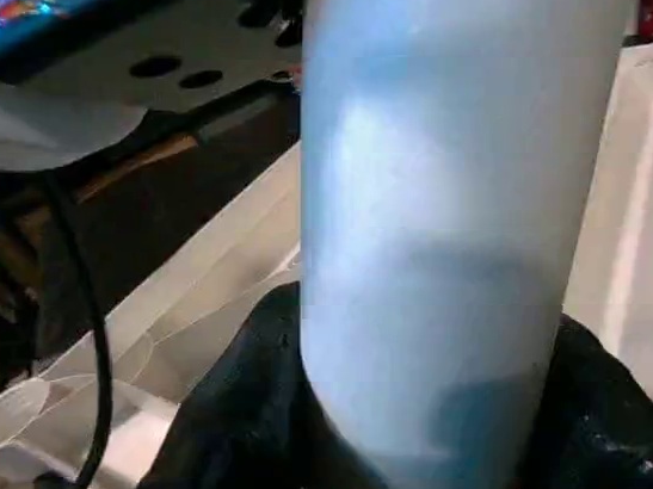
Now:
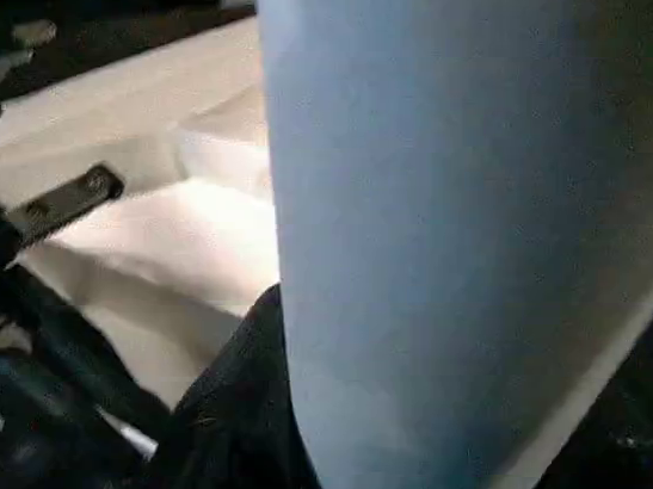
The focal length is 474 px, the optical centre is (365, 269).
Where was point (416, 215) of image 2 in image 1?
out of view
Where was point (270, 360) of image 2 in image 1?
on the gripper
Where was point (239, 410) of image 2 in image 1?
on the gripper
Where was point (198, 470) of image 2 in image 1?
on the gripper
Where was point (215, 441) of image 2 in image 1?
on the gripper
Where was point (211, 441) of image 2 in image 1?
on the gripper
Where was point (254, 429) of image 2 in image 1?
on the gripper
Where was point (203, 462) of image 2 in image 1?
on the gripper
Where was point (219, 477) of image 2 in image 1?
on the gripper
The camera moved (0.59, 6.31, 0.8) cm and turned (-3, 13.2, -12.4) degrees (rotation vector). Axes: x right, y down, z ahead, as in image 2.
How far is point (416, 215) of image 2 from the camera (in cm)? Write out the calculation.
In image 1: out of view, so can't triangulate
Depth by eye ~ 4.4 cm
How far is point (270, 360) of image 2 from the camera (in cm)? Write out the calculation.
In image 1: it moves with the camera, so can't triangulate
Depth by eye ~ 7.4 cm
